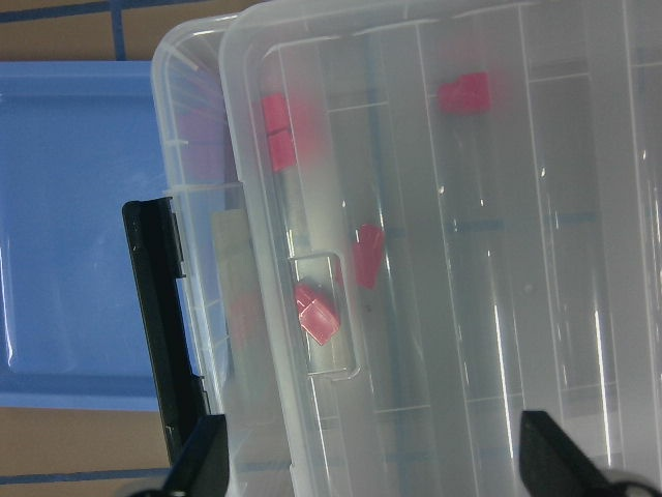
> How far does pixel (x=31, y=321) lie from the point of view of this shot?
49.3 cm or so.
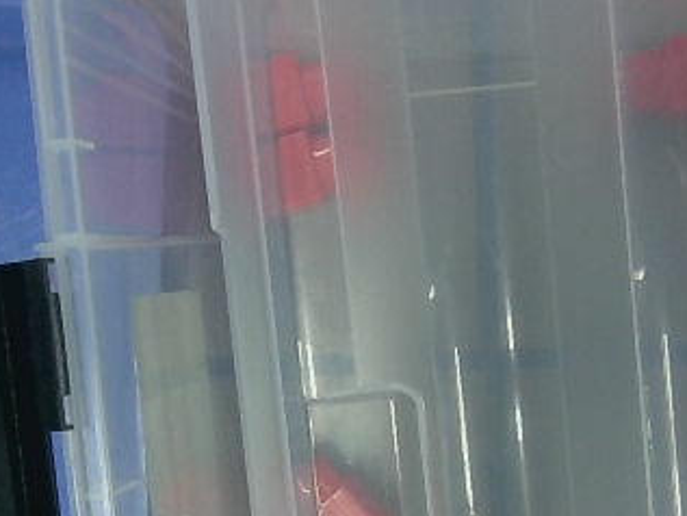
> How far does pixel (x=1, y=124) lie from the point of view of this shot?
47.7 cm or so.
